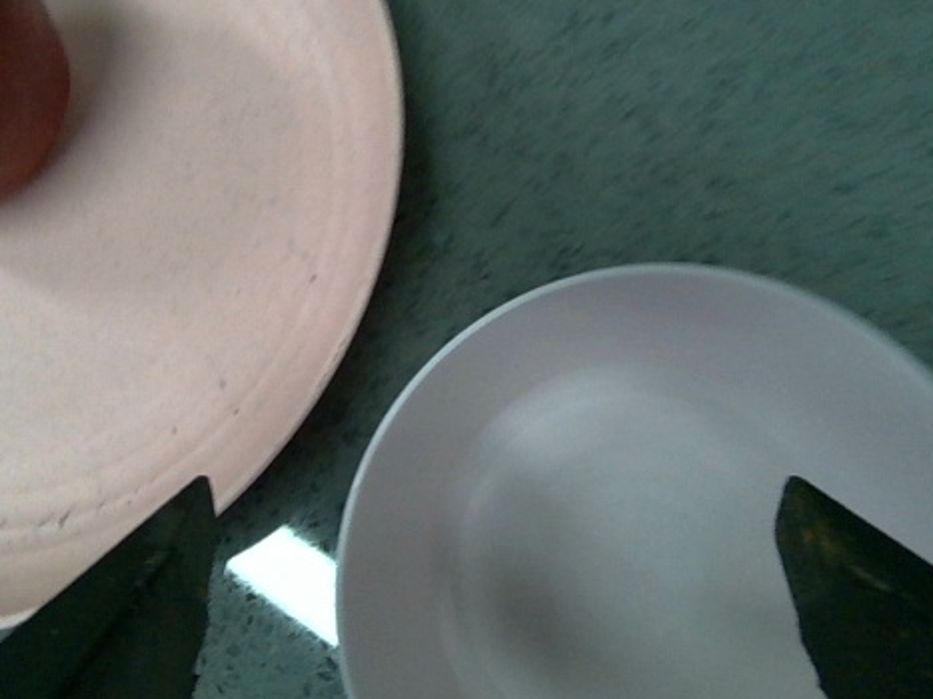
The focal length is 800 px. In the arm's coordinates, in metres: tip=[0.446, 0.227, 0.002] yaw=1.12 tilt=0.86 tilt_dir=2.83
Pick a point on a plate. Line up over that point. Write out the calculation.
Plate: pixel (564, 604)
Going straight down, the gripper lands at: (508, 539)
Offset right in the picture ~ 0.012 m
Offset up in the picture ~ -0.014 m
Picture right, in the arm's axes = (cos(yaw), sin(yaw)) = (cos(1.12), sin(1.12)) = (0.436, 0.900)
Picture up, in the arm's axes = (-sin(yaw), cos(yaw)) = (-0.900, 0.436)
Move = offset right * picture right + offset up * picture up = 0.012 * (0.436, 0.900) + (-0.014) * (-0.900, 0.436) = (0.018, 0.005) m
Goal = tip + move = (0.446, 0.227) + (0.018, 0.005) = (0.464, 0.232) m
Distance to move = sqrt(0.018**2 + 0.005**2) = 0.019 m
Already lined up (within 0.02 m)? 0.019 < 0.02, so yes
